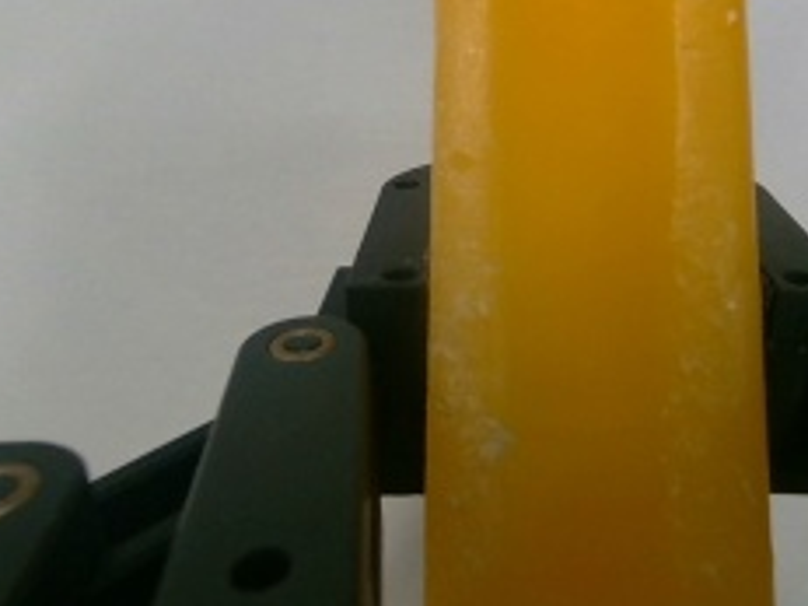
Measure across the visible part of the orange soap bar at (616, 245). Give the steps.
Physical span ≈ 3.3 cm
Opposite edges: (431, 245), (757, 245)
Apparent span = 757 - 431 = 326 px
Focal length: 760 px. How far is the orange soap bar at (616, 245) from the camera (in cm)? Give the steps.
Depth = focal length · physical span / apparent span = 760 · 3.3 / 326 = 7.7 cm
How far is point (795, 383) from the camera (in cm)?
8.3
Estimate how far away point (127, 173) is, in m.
0.159
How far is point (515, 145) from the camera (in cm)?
7.7
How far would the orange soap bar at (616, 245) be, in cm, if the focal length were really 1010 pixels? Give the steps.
Depth = focal length · physical span / apparent span = 1010 · 3.3 / 326 = 10.2 cm
